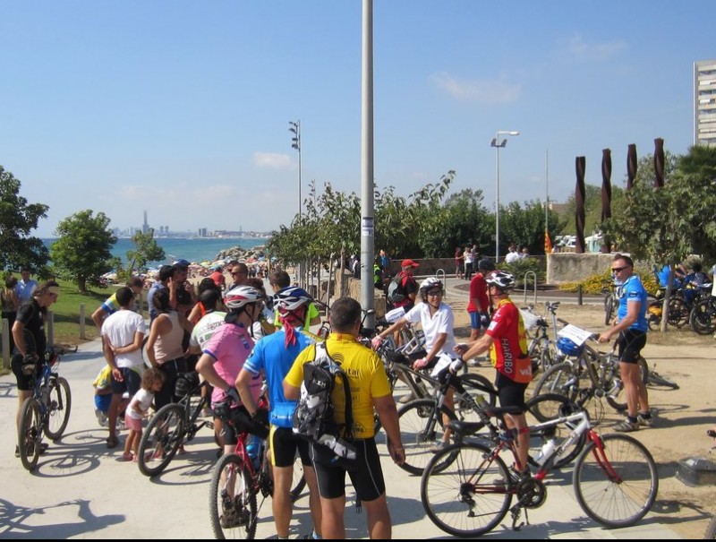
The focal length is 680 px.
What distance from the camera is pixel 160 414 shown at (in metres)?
6.02

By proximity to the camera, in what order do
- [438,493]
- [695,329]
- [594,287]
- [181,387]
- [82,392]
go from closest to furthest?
[438,493]
[181,387]
[82,392]
[695,329]
[594,287]

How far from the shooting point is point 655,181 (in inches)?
1129

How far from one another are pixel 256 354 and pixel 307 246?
18.6m

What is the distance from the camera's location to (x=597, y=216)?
224ft

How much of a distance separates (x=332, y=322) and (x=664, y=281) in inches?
520

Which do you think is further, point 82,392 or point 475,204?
point 475,204

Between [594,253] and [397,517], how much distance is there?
25.4 meters

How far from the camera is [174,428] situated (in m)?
6.33

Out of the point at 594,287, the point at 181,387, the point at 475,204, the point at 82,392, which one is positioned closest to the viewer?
the point at 181,387

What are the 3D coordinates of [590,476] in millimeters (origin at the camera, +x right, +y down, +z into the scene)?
(1679, 1481, 4906)

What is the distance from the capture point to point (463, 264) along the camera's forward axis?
36.0 m

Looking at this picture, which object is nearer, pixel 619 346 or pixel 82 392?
pixel 619 346

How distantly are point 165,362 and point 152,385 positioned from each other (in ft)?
1.20

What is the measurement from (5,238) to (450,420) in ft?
47.9

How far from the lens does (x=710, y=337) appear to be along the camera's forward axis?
531 inches

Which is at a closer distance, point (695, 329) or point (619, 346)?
point (619, 346)

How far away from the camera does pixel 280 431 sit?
4234 mm

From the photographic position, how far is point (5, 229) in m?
16.5

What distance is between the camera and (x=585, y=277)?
2784 centimetres

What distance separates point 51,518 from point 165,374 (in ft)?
5.48

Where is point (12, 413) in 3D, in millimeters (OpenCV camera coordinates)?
(-4360, 1798, 8578)

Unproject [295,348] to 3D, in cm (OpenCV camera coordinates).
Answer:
(-40, 49, 432)
